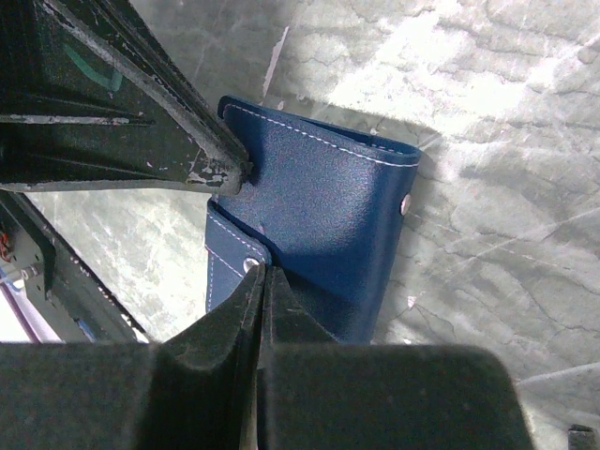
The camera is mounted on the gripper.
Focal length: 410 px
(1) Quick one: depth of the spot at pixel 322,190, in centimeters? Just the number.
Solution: 12.7
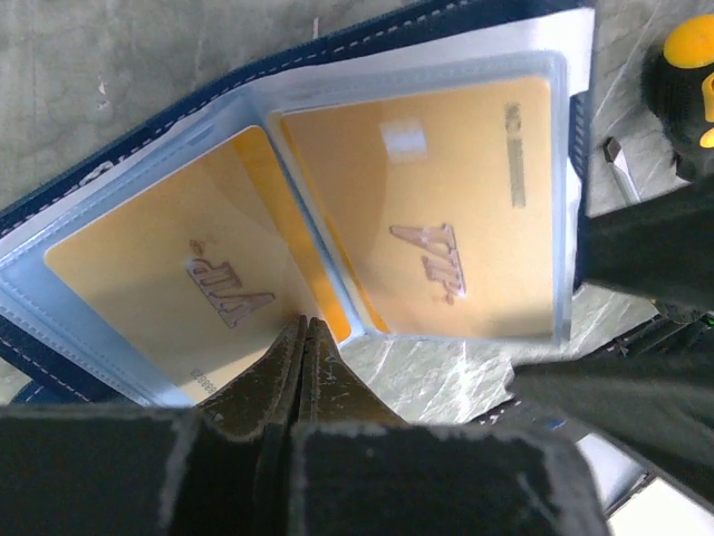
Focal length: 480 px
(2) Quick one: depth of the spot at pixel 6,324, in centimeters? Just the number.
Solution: 9.9
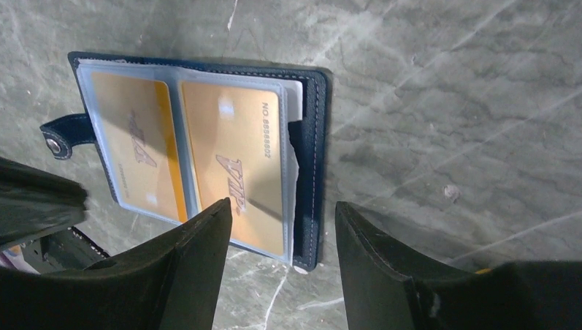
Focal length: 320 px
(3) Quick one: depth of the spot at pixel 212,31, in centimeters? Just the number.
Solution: 14.4
